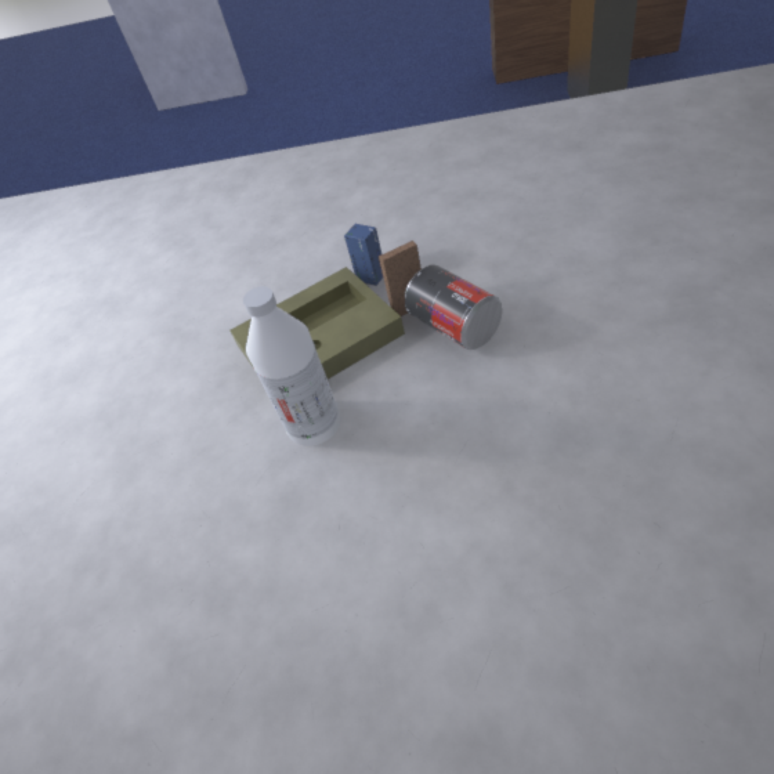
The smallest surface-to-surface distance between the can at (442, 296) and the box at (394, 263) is 0.008 meters.
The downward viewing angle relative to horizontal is 48 degrees.
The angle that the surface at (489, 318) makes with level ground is 90 degrees.
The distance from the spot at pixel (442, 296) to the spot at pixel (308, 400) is 0.216 meters.
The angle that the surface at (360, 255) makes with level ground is 90 degrees.
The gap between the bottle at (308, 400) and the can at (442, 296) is 0.156 meters.
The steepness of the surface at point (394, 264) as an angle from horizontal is 89 degrees.
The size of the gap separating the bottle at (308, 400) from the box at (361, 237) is 0.219 meters.
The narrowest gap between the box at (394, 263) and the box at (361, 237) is 0.068 meters.
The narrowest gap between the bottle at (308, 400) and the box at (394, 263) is 0.161 meters.
